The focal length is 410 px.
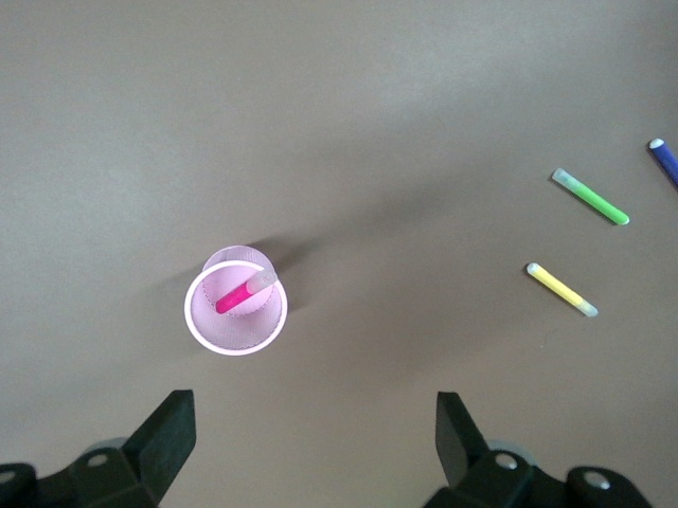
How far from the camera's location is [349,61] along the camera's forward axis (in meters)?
0.44

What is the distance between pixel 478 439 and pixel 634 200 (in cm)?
58.3

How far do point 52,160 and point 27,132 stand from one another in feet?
0.10

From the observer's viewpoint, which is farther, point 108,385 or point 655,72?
point 655,72

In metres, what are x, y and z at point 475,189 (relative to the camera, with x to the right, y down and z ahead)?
(0.164, -0.084, 0.503)

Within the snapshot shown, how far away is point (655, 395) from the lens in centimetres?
63.8

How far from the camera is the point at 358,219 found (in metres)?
0.48

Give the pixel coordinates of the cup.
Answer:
(234, 318)

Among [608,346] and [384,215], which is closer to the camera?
[384,215]

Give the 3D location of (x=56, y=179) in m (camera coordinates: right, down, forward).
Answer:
(-0.283, -0.079, 0.403)

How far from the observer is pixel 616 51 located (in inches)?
19.88

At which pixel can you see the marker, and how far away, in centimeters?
(241, 294), 39.6 centimeters

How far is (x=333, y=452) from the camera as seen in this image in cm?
53.5

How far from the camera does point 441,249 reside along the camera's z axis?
20.04 inches

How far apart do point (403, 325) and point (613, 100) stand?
0.39 meters

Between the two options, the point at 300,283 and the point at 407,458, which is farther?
the point at 407,458

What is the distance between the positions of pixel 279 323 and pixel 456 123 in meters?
0.31

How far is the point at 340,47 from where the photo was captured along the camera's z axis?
1.428 ft

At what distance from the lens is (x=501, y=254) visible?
529mm
